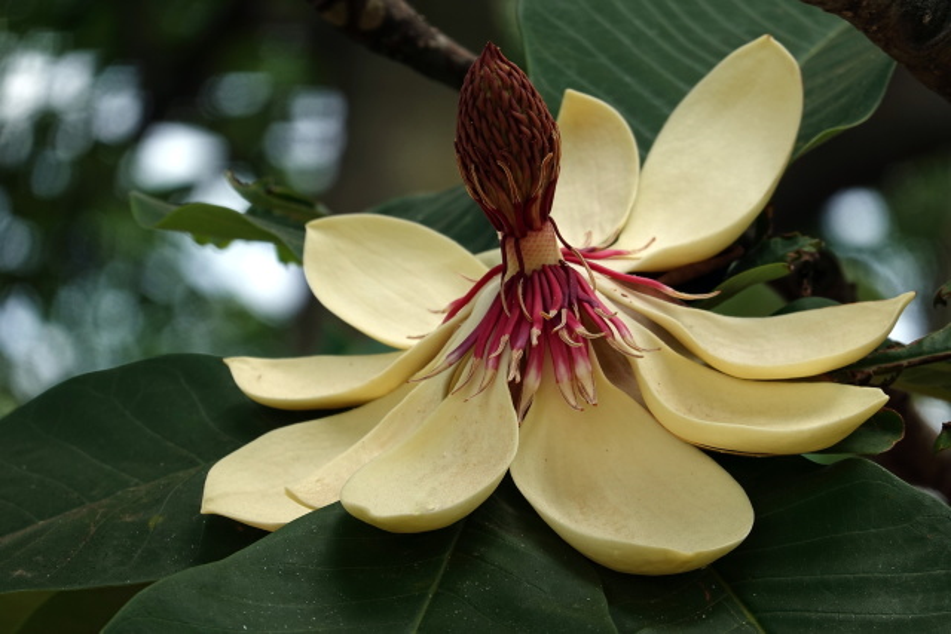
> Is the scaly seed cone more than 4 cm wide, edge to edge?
No
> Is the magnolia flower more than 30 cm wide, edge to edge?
No
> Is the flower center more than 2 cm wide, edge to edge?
Yes
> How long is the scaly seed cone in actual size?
~3.4 cm
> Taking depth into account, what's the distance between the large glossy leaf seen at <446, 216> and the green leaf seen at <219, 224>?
~6.2 cm
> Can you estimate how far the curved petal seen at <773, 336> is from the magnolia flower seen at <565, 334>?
~3.7 cm
